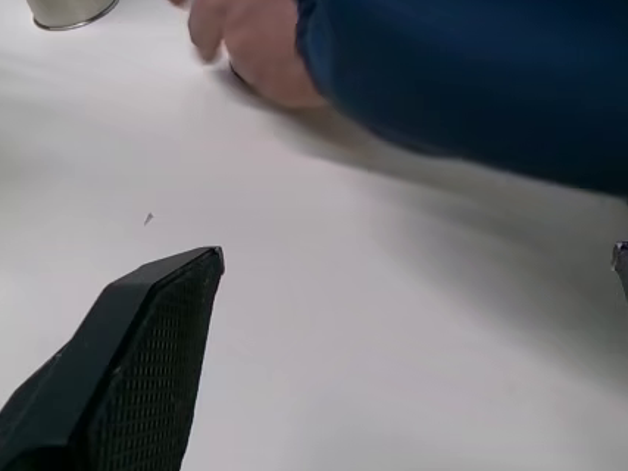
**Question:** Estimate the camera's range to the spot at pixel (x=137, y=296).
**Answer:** about 7.8 centimetres

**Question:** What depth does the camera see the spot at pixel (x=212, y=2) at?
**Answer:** about 25.1 centimetres

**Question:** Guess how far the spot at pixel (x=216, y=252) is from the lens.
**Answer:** about 10.5 centimetres

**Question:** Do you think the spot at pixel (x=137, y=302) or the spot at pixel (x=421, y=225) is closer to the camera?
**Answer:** the spot at pixel (x=137, y=302)

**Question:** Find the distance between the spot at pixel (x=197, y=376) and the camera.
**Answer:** about 9.4 centimetres

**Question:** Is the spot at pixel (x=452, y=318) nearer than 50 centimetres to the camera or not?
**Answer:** yes

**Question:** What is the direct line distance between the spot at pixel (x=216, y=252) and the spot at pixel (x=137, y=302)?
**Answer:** about 3.0 centimetres

